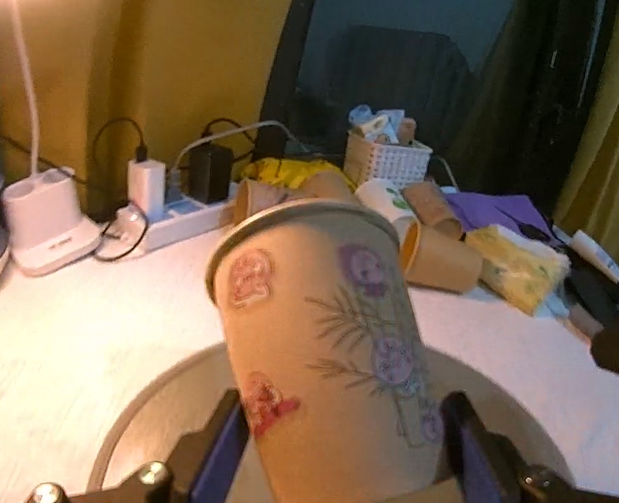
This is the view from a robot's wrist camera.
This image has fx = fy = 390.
> Which sits closer to the camera, the tan paper cup at (326, 362) or the point at (49, 236), in this frame?
The tan paper cup.
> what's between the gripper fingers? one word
Cup
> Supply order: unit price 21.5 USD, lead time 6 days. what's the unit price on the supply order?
21.5 USD
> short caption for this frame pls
Gripper with decorated paper cup
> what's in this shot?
A gripper holds a tan paper cup with stickers and a bamboo drawing above a white table, with more cups, a power strip with chargers and a white basket behind it.
